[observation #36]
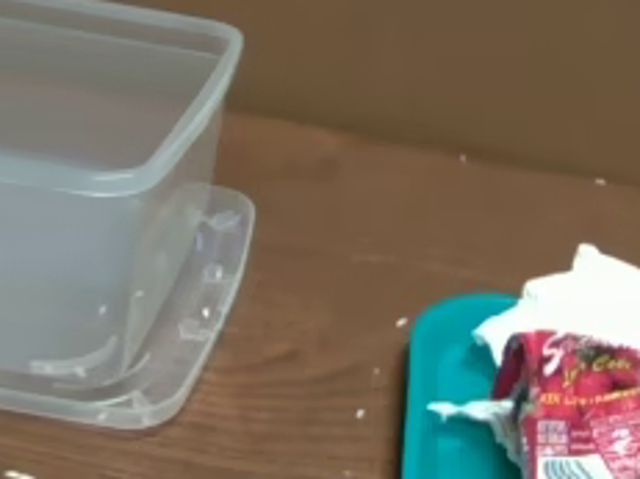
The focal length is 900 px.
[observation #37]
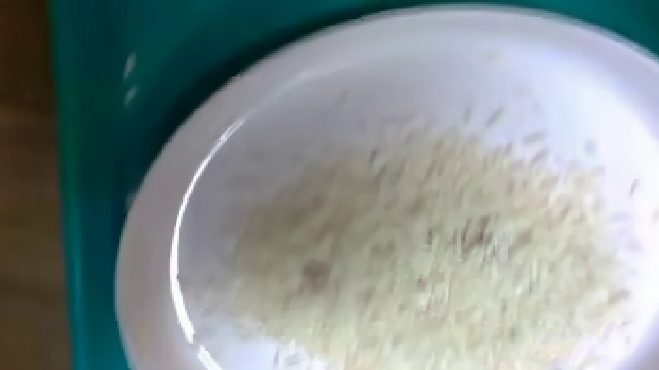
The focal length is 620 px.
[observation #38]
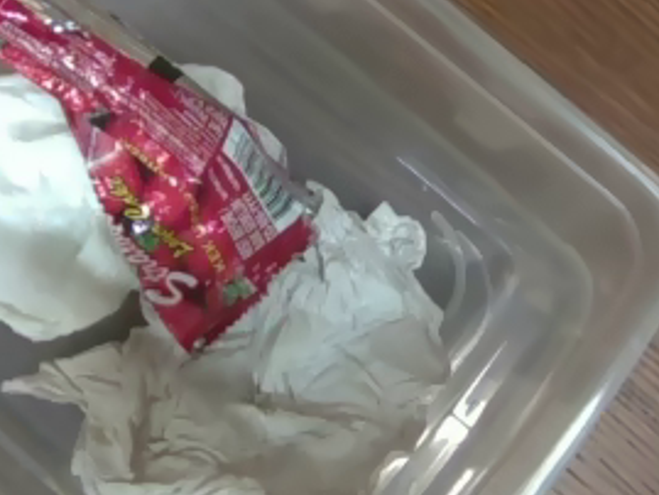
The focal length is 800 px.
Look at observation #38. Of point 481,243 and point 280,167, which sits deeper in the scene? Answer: Point 481,243 is further.
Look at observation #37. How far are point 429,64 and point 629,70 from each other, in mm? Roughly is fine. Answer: My estimate is 49mm.
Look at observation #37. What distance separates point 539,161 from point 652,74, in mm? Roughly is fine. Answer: The distance is about 36mm.
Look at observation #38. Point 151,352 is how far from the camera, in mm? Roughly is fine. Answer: Its depth is about 262mm.
